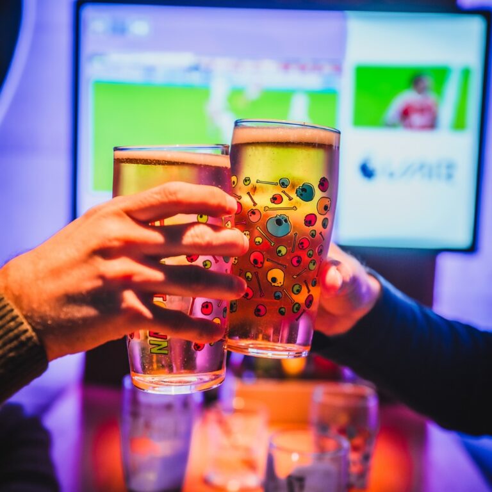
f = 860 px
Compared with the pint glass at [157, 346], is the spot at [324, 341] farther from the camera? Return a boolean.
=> True
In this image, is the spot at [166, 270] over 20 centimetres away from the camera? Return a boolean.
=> True
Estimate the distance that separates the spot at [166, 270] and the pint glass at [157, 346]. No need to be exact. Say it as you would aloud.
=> Seven centimetres.
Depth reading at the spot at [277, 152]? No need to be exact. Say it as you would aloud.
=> Fifty-seven centimetres.
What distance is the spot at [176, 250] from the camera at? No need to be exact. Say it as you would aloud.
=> Fifty-one centimetres.
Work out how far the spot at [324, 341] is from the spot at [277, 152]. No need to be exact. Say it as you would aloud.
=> Twenty-seven centimetres.
